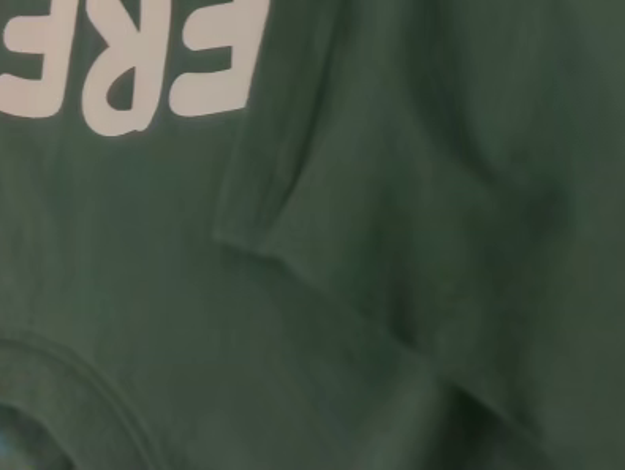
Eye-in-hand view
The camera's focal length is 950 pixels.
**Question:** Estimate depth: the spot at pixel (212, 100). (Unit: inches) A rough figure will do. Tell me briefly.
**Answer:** About 11 inches from the camera.

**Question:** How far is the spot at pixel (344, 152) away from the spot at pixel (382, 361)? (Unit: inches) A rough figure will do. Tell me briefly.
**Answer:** They're about 2 inches apart.

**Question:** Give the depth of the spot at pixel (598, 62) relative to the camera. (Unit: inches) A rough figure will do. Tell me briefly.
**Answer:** I'd estimate 8 inches.

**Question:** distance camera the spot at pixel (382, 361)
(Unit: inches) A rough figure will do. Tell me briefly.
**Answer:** Looks like 9 inches.

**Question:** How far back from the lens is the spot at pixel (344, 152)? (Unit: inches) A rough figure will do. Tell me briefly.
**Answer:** Its depth is about 9 inches.

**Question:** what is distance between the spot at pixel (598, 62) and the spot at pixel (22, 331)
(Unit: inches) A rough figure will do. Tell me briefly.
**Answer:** Roughly 8 inches.

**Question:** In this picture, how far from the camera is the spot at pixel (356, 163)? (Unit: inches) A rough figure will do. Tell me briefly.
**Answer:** 9 inches from the camera.

